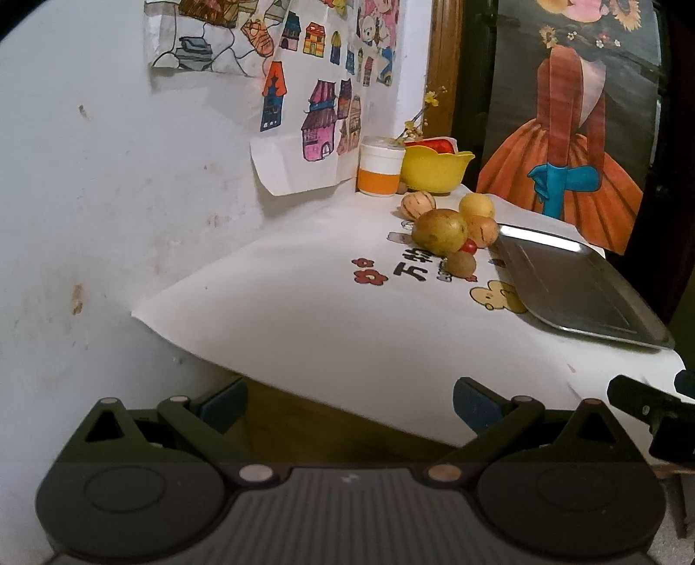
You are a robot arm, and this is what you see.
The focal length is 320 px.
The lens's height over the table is 12.8 centimetres.
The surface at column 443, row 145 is 11.2 centimetres above the table.
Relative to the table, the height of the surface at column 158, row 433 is 4.7 centimetres.
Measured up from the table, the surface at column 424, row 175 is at 4.5 centimetres.
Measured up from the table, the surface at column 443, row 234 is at 3.0 centimetres.
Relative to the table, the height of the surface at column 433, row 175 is 4.8 centimetres.
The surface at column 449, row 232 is 3.3 centimetres above the table.
